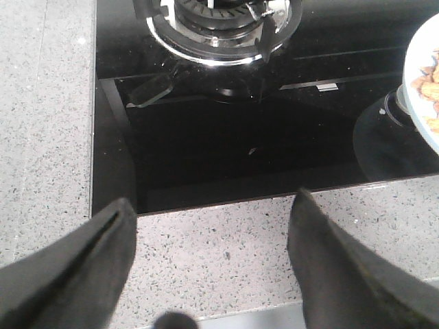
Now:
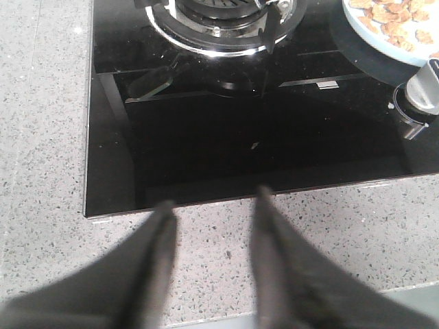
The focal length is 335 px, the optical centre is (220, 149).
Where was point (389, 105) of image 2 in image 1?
[381, 111]
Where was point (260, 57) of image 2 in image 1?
[257, 65]
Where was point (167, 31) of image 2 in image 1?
[167, 41]
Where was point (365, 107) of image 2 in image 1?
[358, 113]
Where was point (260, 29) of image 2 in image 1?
[256, 38]
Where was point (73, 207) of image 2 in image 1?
[80, 211]
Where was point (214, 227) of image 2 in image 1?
[214, 230]
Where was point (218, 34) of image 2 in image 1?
[216, 44]
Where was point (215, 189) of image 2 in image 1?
[215, 193]
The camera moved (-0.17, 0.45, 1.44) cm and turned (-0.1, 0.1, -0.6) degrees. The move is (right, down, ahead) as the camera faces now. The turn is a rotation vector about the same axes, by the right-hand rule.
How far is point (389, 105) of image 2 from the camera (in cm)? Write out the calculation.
Match in image 1: (381, 111)
Lens distortion: small
With the camera's turn undone = (381, 111) rotated by (0.1, -0.1, 0.6) degrees = (381, 112)
Shift in x = 381 - 389 = -8 px, too small to triangulate
Estimated depth ≈ 32.8 cm
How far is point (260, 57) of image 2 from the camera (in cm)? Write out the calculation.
Match in image 1: (257, 65)
Lens distortion: small
With the camera's turn undone = (257, 65) rotated by (0.1, -0.1, 0.6) degrees = (257, 65)
Shift in y = 65 - 57 = 8 px, too small to triangulate
Estimated depth ≈ 35.6 cm
